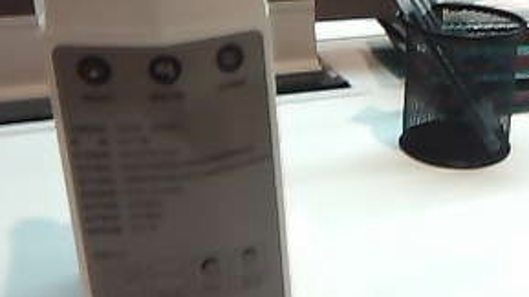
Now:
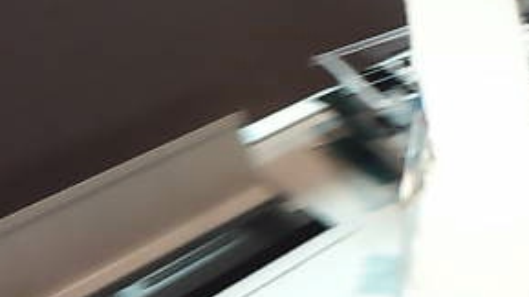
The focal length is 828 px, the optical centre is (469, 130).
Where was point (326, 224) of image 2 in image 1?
[349, 85]
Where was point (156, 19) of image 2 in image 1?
out of view
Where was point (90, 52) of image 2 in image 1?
out of view
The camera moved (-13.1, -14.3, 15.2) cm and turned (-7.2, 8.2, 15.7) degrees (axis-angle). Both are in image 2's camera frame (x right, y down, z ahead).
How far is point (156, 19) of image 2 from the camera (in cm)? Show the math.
Match in image 1: out of view, so can't triangulate
Depth ≈ 54.5 cm
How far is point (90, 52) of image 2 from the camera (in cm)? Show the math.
Match in image 1: out of view, so can't triangulate
Depth ≈ 52.4 cm
